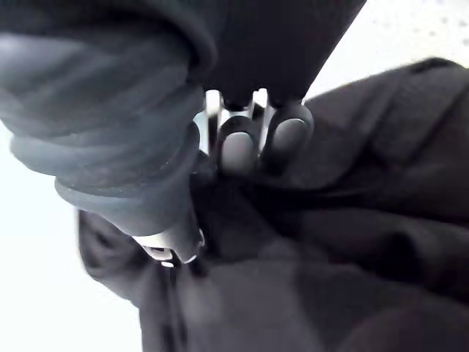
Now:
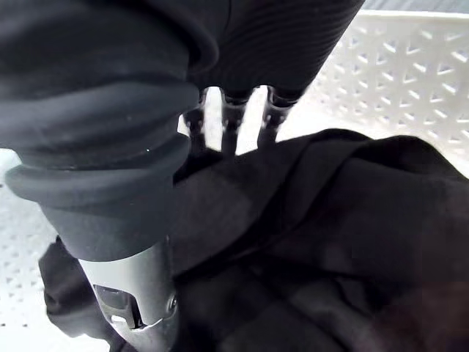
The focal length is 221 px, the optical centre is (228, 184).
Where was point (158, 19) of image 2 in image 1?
on the gripper
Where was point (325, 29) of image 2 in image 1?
on the gripper
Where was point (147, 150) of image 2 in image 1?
on the gripper
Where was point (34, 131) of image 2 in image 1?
on the gripper
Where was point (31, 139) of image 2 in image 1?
on the gripper
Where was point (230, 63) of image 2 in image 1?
on the gripper
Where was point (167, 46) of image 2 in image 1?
on the gripper
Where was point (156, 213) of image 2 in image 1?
on the gripper
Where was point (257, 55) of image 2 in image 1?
on the gripper
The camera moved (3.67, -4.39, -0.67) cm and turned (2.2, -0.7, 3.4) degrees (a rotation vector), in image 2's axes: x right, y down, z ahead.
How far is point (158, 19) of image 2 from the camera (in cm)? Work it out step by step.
In image 1: it moves with the camera, so can't triangulate
Depth ~ 3.7 cm
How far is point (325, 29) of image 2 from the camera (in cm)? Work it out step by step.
In image 1: it moves with the camera, so can't triangulate
Depth ~ 6.2 cm
